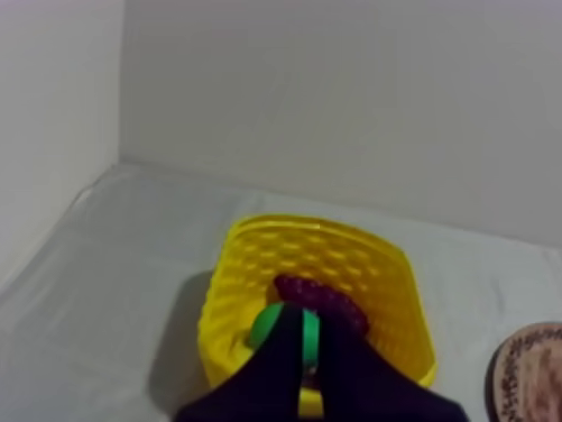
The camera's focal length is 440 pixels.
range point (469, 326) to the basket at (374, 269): 6.7 inches
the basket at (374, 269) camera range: 18.2 inches
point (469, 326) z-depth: 20.1 inches
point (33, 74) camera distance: 17.4 inches
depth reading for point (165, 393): 15.0 inches
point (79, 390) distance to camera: 14.2 inches
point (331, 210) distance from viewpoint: 27.9 inches
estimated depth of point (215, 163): 28.5 inches
